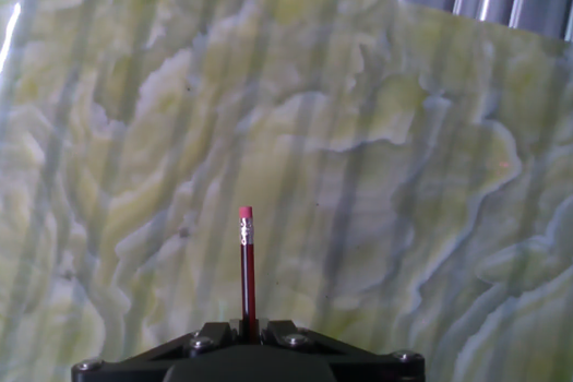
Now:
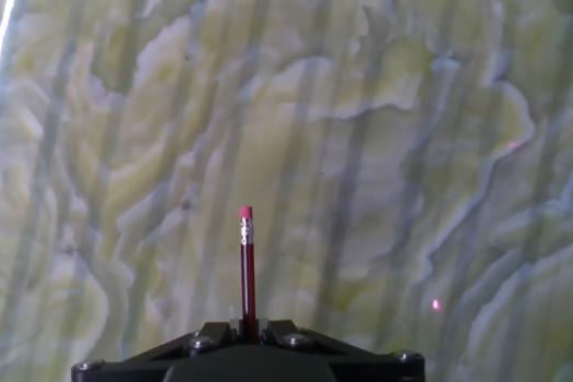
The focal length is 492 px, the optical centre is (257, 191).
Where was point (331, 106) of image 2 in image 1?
[326, 139]
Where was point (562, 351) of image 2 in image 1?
[544, 381]
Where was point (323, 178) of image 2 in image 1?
[318, 209]
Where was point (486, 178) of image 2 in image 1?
[474, 213]
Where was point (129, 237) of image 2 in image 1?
[127, 263]
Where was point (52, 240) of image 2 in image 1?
[52, 265]
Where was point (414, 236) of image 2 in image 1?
[404, 267]
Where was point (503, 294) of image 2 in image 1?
[489, 325]
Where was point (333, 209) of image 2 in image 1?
[327, 239]
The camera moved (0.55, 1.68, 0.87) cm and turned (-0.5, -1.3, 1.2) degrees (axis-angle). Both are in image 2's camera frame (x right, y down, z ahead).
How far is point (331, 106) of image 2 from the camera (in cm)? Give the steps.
Match in image 1: (326, 139)
Lens distortion: small
Corrected for the turn = (326, 139) rotated by (0.5, 1.3, -1.2) degrees = (336, 133)
Disparity in y = 133 − 106 = 27 px
Pixels from centre = 133 − 191 = -58 px
Depth = (focal length × move down − pixels from centre × move ahead) ÷ disparity = (492 × 1.68 − (-58) × 0.87) ÷ 27 = (826.56 − (-50.46)) ÷ 27 = 877.02 ÷ 27 = 32.5 cm
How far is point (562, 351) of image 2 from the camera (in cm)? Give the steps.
Match in image 1: (544, 381)
Lens distortion: small
Corrected for the turn = (544, 381) rotated by (0.5, 1.3, -1.2) degrees = (562, 372)
Disparity in y = 372 − 351 = 21 px
Pixels from centre = 372 − 191 = 181 px
Depth = (focal length × move down − pixels from centre × move ahead) ÷ disparity = (492 × 1.68 − 181 × 0.87) ÷ 21 = (826.56 − 157.47) ÷ 21 = 669.09 ÷ 21 = 31.9 cm
